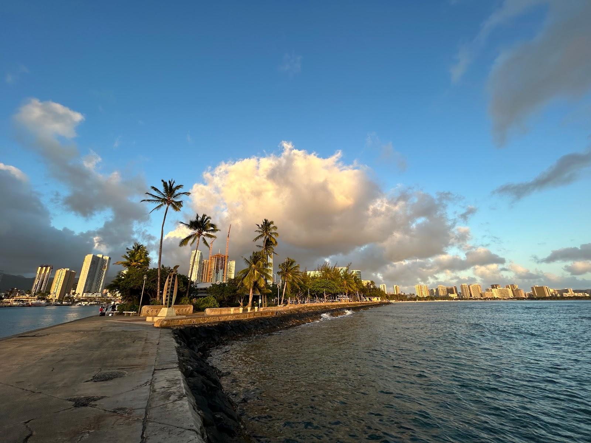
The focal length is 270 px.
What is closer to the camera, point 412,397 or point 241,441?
point 241,441

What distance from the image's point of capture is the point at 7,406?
529 cm

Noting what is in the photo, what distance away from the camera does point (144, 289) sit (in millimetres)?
44938

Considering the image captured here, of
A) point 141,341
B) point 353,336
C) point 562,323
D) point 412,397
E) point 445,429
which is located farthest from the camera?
point 562,323

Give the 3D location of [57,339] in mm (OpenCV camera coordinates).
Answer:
(-11752, 5853, 13344)

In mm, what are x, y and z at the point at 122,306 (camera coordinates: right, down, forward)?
(-27029, 13212, 42062)

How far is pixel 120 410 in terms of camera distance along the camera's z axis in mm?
5109

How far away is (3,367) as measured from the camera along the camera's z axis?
803 centimetres

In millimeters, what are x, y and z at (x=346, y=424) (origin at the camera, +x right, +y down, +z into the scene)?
(1589, 6316, 8383)

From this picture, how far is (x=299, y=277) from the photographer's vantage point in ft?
221

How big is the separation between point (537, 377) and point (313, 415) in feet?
43.5

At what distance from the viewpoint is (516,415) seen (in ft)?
31.1

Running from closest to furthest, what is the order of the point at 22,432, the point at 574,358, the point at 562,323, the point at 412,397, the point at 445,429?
the point at 22,432 → the point at 445,429 → the point at 412,397 → the point at 574,358 → the point at 562,323

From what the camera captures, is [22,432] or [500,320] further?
[500,320]

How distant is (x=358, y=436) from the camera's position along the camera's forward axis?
7711 mm

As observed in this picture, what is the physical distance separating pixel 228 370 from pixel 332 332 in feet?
63.5

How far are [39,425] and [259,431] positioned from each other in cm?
542

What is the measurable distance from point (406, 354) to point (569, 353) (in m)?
13.5

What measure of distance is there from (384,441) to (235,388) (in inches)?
265

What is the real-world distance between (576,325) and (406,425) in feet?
174

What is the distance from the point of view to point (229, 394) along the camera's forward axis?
11055mm

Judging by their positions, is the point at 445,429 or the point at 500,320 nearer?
the point at 445,429

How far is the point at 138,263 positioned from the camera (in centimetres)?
5247
